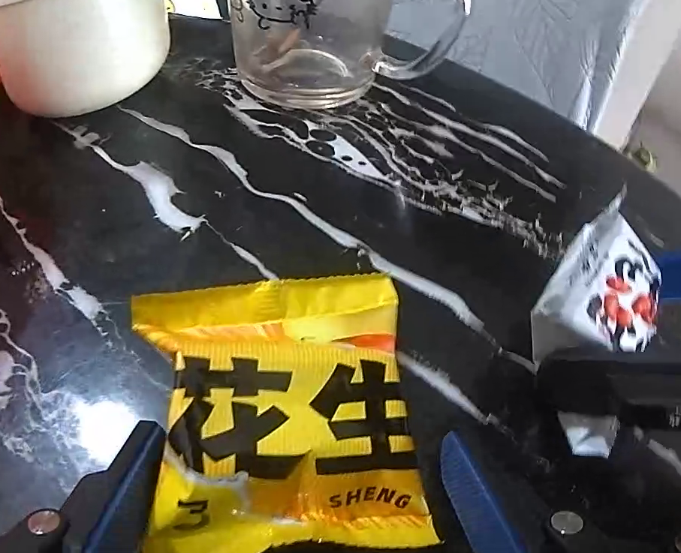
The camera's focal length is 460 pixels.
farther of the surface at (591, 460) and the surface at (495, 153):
surface at (495, 153)
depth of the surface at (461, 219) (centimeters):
18.3
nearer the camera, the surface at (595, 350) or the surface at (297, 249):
surface at (595, 350)
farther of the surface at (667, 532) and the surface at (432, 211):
surface at (432, 211)
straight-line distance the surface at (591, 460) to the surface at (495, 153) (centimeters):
14.9
